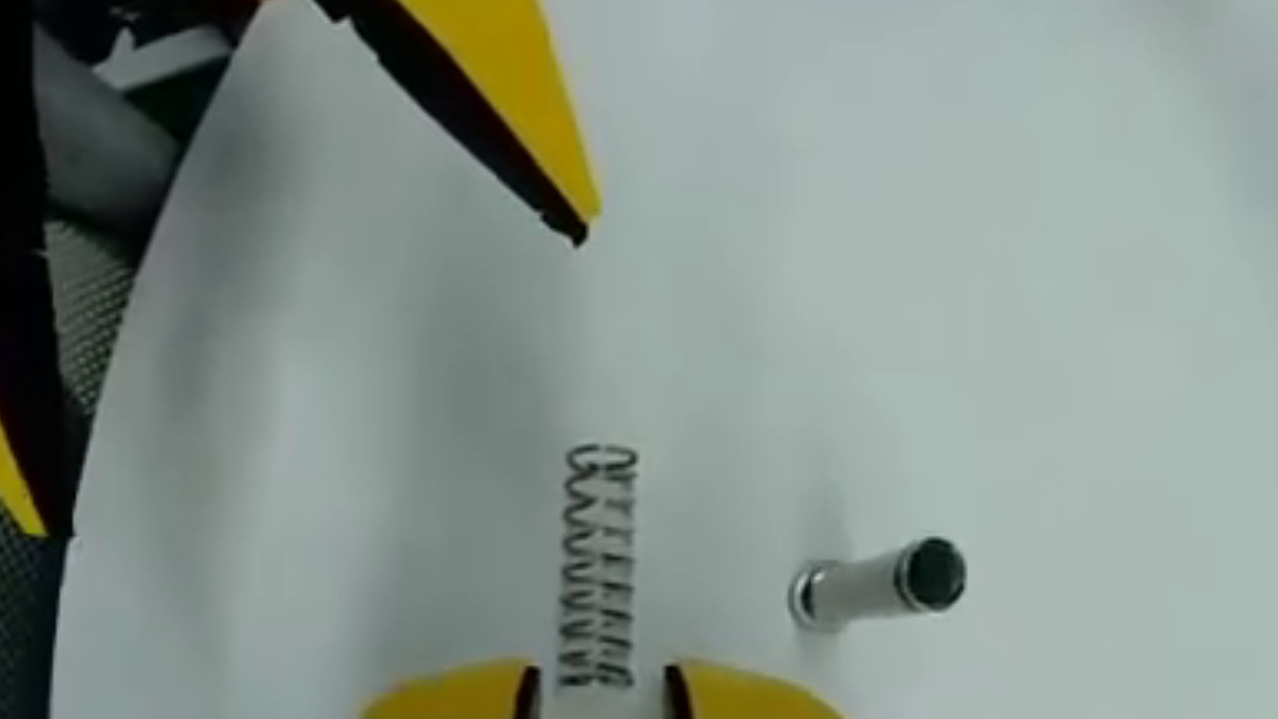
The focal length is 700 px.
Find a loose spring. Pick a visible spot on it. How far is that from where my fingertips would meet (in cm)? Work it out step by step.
Where the fingertips would meet: at (597, 685), depth ≈ 12.5 cm
Loose spring: at (597, 554), depth ≈ 15.1 cm
Ahead = object depth − fingertip depth = 15.1 − 12.5 = 2.6 cm
Right of the fingertips ≈ 0.1 cm
Down from the fingertips ≈ -2.0 cm
Distance = √(ahead² + right² + down²) = √(2.6² + 0.1² + (-2.0)²) = 3.3 cm
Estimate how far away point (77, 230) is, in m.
0.176
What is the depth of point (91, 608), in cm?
14.8
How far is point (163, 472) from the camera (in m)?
0.162
